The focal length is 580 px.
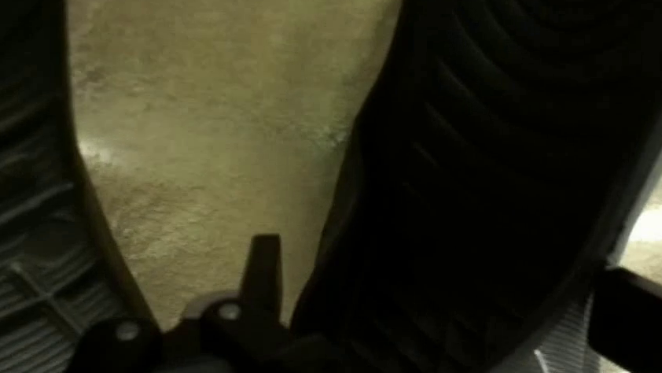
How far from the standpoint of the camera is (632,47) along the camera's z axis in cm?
14.4

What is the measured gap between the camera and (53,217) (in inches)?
5.56

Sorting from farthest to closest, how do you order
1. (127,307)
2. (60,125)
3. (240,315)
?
(127,307) > (60,125) > (240,315)

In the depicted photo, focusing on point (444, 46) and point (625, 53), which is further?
point (444, 46)

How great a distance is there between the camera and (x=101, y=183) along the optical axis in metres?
0.187

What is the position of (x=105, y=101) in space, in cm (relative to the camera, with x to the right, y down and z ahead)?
(-6.8, -2.5, 17.4)

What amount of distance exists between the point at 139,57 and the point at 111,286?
0.219ft

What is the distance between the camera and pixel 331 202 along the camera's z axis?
222mm

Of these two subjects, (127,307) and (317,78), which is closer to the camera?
(127,307)

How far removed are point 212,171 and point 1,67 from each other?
0.268 ft

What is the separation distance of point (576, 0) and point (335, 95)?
79mm

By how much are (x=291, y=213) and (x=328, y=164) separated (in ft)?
0.080

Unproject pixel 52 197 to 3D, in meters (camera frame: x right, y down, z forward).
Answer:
(-0.068, 0.003, 0.140)

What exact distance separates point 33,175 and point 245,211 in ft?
0.284

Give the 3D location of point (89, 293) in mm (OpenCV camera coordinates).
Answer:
(-64, 28, 152)

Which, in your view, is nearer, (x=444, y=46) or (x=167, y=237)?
(x=444, y=46)

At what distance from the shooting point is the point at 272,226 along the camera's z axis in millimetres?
219

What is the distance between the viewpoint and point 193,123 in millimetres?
187

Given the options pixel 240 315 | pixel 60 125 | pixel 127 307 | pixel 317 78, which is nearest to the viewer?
pixel 240 315

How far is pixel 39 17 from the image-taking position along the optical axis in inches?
5.13

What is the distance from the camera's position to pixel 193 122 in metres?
0.187

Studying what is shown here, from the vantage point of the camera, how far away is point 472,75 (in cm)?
17.4

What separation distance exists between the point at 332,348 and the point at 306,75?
113 mm
